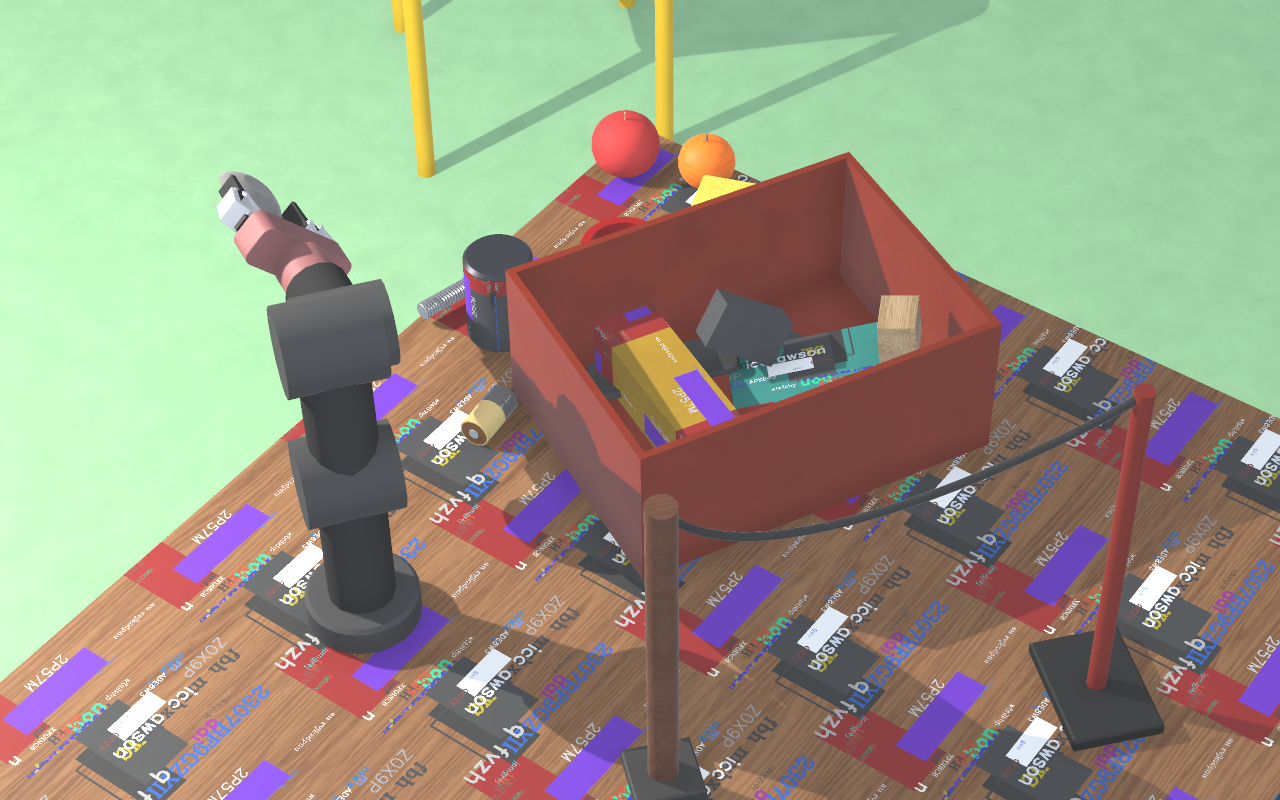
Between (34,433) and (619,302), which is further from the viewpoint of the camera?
(34,433)

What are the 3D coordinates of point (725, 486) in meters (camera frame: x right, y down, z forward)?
(0.083, 0.084, 2.642)

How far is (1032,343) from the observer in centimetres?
290.7

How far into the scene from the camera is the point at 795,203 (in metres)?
2.87

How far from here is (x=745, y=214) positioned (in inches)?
112.11

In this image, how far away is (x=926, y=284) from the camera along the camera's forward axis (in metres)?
2.79

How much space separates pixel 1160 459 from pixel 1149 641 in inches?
9.67

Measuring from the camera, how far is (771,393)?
108.20 inches

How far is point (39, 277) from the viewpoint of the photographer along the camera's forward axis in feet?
13.51

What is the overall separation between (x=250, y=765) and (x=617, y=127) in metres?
0.91

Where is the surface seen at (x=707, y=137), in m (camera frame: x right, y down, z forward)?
(0.076, -0.295, 3.055)

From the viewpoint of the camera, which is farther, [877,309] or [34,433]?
[34,433]

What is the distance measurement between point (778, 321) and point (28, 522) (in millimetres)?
1433

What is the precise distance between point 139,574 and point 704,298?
66.4cm

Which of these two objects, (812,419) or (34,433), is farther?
(34,433)

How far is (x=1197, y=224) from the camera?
4173 millimetres

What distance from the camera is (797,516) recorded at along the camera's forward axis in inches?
107.38
